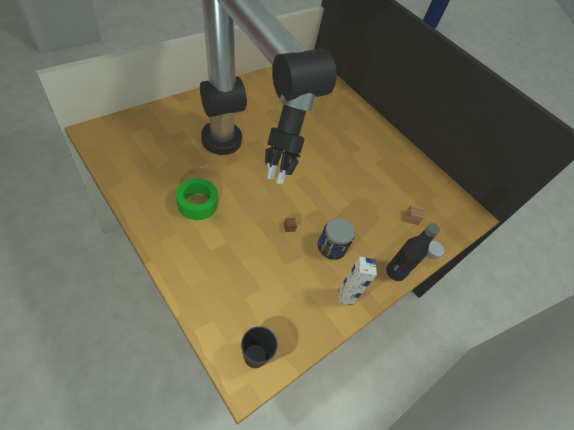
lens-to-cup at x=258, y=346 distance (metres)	0.92
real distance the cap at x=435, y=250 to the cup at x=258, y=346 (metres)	0.59
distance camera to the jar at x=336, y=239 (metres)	1.02
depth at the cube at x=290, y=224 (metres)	1.11
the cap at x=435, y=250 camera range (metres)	1.15
